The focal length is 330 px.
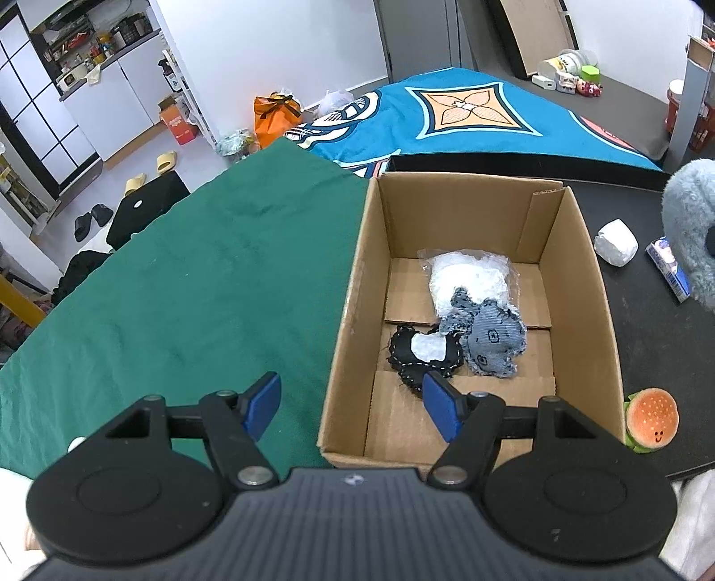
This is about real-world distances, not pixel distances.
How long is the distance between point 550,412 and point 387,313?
19.1 cm

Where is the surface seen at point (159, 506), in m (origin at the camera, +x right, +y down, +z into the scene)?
(-0.035, 0.038, 0.044)

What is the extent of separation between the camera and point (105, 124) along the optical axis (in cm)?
160.0

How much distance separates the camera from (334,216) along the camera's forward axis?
1.211 feet

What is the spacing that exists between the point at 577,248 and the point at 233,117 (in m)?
1.421

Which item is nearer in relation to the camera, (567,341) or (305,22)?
(567,341)

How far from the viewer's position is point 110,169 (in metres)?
1.829

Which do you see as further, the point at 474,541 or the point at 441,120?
the point at 441,120

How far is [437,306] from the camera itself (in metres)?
0.235

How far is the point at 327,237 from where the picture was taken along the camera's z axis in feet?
1.165

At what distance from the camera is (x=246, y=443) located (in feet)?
0.230

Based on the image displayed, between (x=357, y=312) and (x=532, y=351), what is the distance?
14.7cm

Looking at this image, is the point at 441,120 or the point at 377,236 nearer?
the point at 377,236

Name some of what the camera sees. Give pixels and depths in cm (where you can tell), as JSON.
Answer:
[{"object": "white wad", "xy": [617, 244], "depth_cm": 23.1}, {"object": "teal patterned blanket", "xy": [469, 116], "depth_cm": 42.7}, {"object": "burger plush", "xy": [653, 420]}, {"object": "green cloth", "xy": [179, 291], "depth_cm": 36.5}, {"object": "open cardboard box", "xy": [353, 286], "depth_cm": 18.2}, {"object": "white plastic bag", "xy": [469, 277], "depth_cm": 23.3}]

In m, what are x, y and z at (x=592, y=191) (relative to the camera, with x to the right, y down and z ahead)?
(0.280, -0.126, 0.299)

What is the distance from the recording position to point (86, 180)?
1891 millimetres

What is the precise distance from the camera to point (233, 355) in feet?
0.984

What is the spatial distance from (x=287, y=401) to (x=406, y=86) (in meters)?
0.556
